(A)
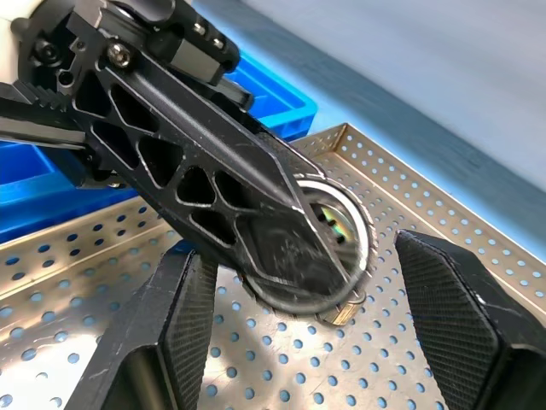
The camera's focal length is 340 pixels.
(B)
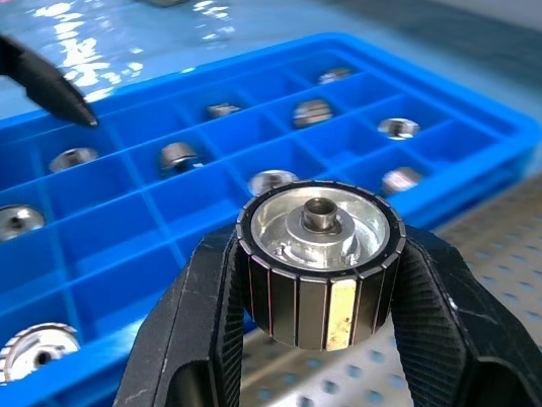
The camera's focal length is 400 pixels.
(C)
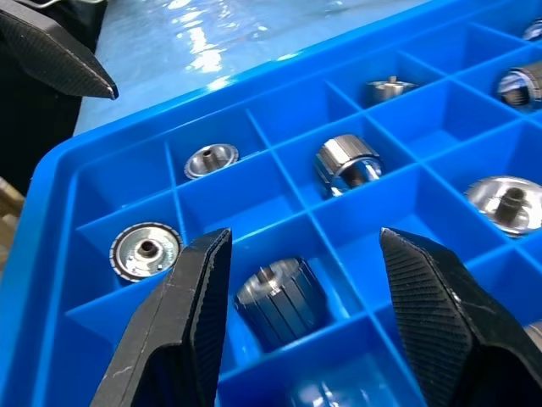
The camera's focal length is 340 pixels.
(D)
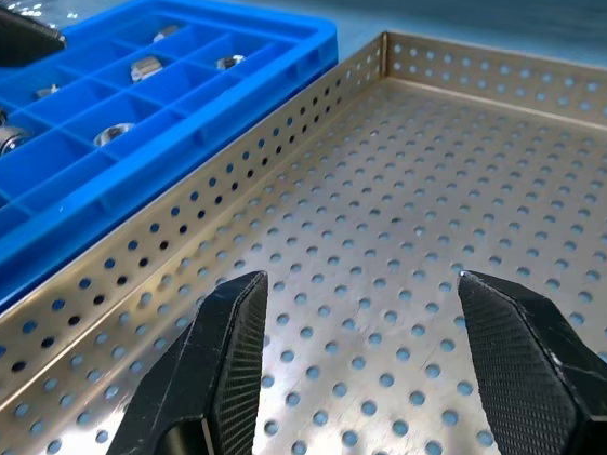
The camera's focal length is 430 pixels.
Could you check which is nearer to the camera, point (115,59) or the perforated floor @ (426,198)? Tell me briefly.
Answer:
Going with the perforated floor @ (426,198).
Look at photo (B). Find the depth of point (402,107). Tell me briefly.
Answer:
About 32.5 cm.
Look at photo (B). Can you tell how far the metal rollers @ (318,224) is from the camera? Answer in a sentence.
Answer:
It's roughly 8.3 cm from the lens.
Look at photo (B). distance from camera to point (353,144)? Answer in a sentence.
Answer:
The camera is 30.5 cm from point (353,144).
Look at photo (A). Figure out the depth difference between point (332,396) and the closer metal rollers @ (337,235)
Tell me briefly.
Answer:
by 10.7 cm
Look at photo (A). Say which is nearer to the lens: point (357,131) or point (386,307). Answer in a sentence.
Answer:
Point (386,307) is closest.
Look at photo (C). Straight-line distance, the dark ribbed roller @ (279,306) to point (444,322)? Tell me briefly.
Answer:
Approximately 7.2 cm.
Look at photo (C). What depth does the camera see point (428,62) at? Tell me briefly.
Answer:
Estimated at 20.6 cm.
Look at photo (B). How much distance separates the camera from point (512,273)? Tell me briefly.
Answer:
Close to 23.4 cm.
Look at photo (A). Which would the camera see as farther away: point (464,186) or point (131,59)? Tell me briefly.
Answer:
Point (464,186), by depth.
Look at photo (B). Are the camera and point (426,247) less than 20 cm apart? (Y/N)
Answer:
Y
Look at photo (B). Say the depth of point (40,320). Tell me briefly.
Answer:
Approximately 19.2 cm.
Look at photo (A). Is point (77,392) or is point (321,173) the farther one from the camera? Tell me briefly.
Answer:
point (321,173)
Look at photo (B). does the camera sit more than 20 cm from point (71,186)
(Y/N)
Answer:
Y
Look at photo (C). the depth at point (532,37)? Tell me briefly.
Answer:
Somewhere near 19.5 cm.
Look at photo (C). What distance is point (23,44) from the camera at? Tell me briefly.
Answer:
11.6 cm from the camera.
